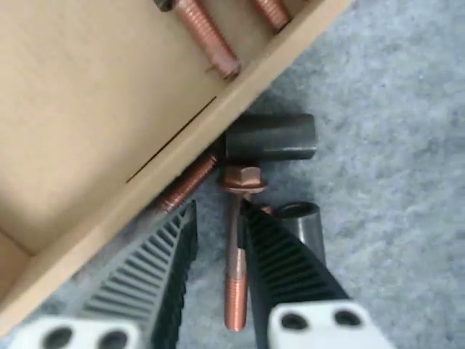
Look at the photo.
i need the depth for the black sleeve
Report lengths in inches. Number only. 4.9
how big is the black sleeve lengthwise
Report lengths in inches. Number only. 1.4
How wide is the black sleeve from the gripper's point of view (inches)? Number only. 0.7
Please give distance of the black sleeve @ [270, 138] from the copper bolt @ [234, 270]. Report lengths in inches. Number only. 2.3
